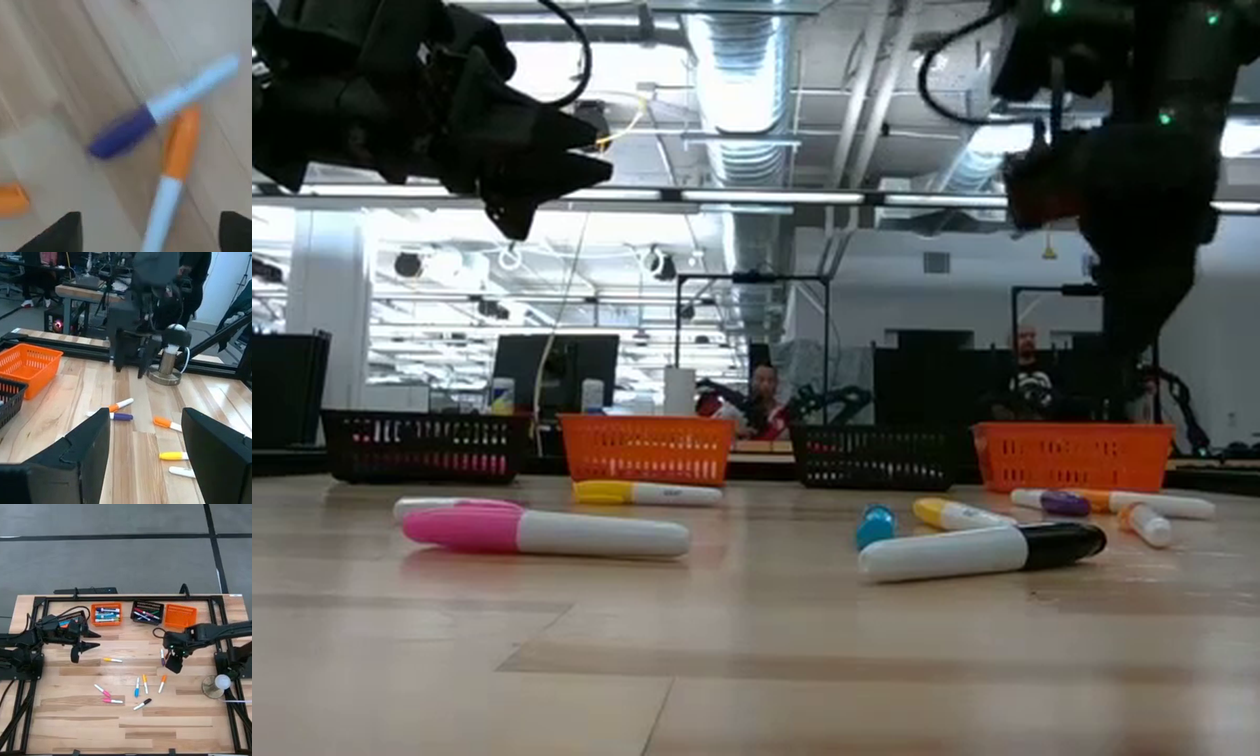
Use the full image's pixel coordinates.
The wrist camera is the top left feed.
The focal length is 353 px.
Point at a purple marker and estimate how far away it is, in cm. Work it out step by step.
Pixel: (138, 123)
Opposite edges: (94, 154), (236, 54)
Apparent size = √((236 - 94)² + (154 - 54)²) = 174 px
True size ≈ 8.9 cm
Distance from the camera = focal length × true size / apparent size = 353 × 8.9 / 174 = 18.1 cm
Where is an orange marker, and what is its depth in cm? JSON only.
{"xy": [170, 182], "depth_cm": 17.9}
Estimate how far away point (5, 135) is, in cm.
19.3
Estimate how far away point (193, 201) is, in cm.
18.8
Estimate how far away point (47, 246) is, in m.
0.081
